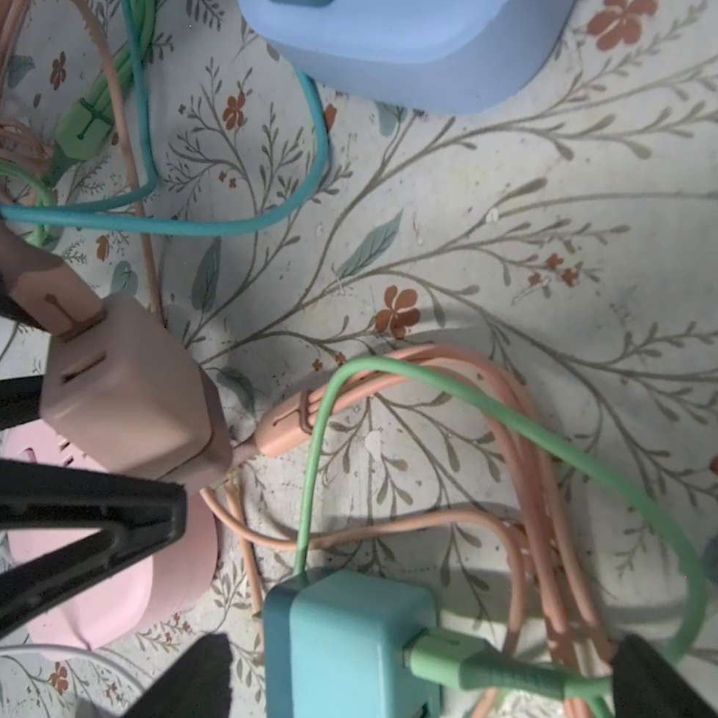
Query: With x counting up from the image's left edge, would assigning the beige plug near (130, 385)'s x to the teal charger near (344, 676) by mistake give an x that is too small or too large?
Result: Too small.
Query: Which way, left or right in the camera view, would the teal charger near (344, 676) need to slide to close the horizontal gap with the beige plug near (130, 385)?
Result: Left.
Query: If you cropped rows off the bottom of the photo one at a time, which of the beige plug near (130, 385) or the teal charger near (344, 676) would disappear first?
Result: The teal charger.
